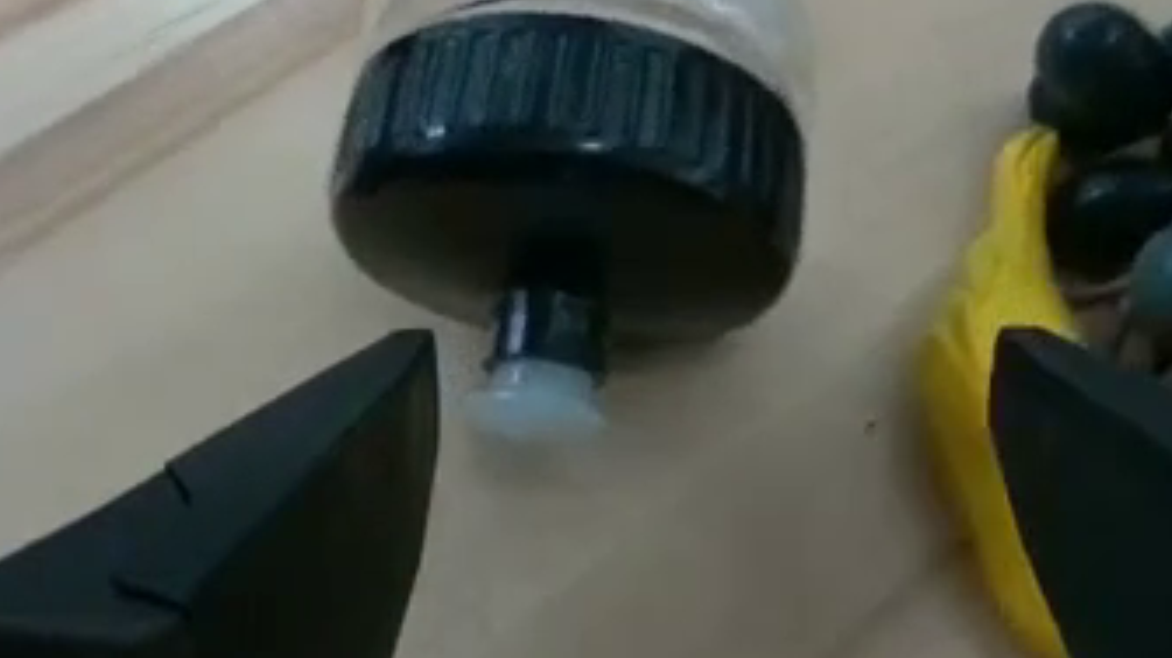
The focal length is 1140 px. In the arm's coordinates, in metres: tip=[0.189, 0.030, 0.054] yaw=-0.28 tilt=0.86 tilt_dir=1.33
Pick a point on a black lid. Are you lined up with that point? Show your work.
Black lid: pixel (568, 166)
Going straight down, the gripper lands at: (716, 533)
Gap right in the image: about -0.017 m
Gap up in the image: about 0.030 m
Image right, in the arm's axes = (cos(yaw), sin(yaw)) = (cos(-0.28), sin(-0.28)) = (0.961, -0.276)
Image up, in the arm's axes = (-sin(yaw), cos(yaw)) = (0.276, 0.961)
Move = gap right * image right + gap up * image up = -0.017 * (0.961, -0.276) + 0.030 * (0.276, 0.961) = (-0.008, 0.034) m
Goal = tip + move = (0.189, 0.030) + (-0.008, 0.034) = (0.181, 0.064) m
Distance to move = sqrt((-0.008)^2 + 0.034^2) = 0.035 m
Lined up (within 0.02 m)? 0.035 >= 0.02, so no
